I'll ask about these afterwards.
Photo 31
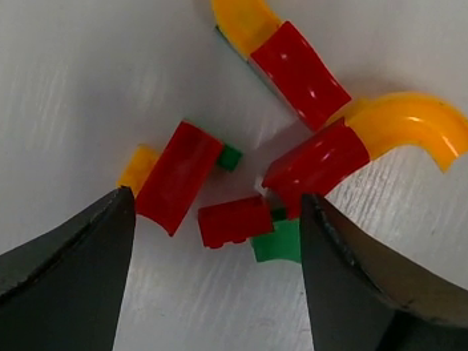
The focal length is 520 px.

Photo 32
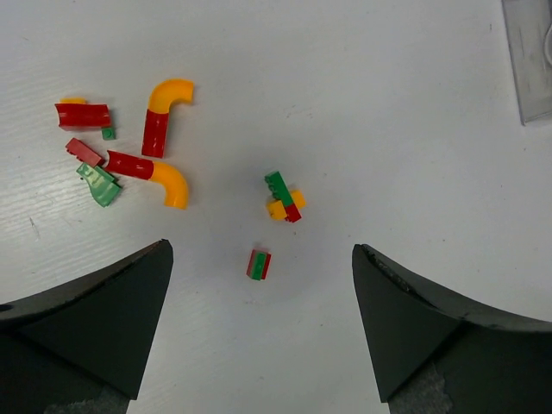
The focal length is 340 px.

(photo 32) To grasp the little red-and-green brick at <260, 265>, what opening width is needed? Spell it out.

two centimetres

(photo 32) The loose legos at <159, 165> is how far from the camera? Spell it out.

twenty-six centimetres

